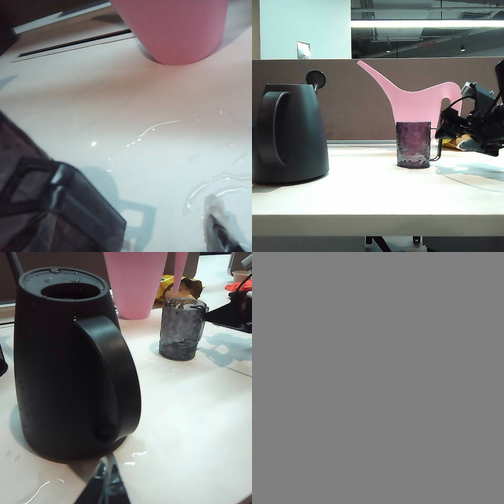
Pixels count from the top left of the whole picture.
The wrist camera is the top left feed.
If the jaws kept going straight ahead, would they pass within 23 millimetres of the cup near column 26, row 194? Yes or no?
No
